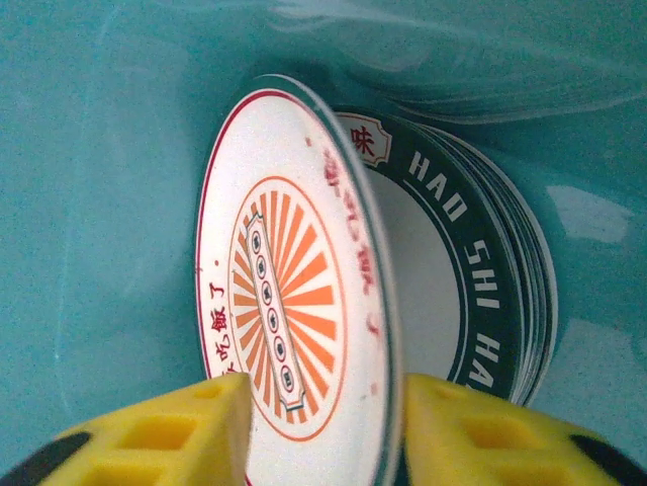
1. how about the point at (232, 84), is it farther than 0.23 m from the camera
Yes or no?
no
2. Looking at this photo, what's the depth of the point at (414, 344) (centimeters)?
about 16.9 cm
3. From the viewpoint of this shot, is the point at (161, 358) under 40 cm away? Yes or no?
yes
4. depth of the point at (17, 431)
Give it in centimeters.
about 17.0 cm
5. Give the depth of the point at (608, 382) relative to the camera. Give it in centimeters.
about 16.7 cm
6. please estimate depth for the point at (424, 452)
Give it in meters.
about 0.073 m
